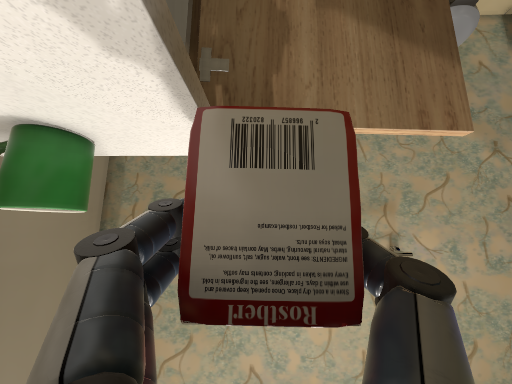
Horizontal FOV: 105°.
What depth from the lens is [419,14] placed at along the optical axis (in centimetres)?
34.3

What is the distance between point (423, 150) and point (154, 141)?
1053 millimetres

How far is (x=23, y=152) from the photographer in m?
0.213

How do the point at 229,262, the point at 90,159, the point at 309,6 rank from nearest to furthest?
the point at 229,262
the point at 90,159
the point at 309,6

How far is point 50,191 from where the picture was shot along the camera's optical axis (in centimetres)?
21.8

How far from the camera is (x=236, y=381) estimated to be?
72.6cm

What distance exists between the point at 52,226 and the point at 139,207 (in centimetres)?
26.4

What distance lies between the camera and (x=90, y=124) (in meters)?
0.225

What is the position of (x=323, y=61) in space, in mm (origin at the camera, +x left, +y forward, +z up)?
(-109, 318, 211)

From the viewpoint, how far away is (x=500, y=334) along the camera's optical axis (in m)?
0.731

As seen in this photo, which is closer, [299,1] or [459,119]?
[459,119]

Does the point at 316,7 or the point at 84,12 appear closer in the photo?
the point at 84,12

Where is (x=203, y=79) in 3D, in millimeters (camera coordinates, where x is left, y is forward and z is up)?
(80, 301, 172)

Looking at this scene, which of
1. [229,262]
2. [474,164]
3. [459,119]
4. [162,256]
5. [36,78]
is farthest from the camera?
[474,164]

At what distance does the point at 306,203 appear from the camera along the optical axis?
6.8cm

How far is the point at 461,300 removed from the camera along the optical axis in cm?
75.3

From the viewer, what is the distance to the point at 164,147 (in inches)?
11.44

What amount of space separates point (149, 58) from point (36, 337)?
92.5 centimetres

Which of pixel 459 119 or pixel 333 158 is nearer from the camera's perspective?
pixel 333 158

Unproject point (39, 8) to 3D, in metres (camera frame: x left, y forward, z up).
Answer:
(0.115, 0.104, 0.097)

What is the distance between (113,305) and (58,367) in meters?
0.013

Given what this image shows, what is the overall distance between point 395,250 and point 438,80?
66.1 centimetres

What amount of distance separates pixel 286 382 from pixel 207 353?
30.9cm
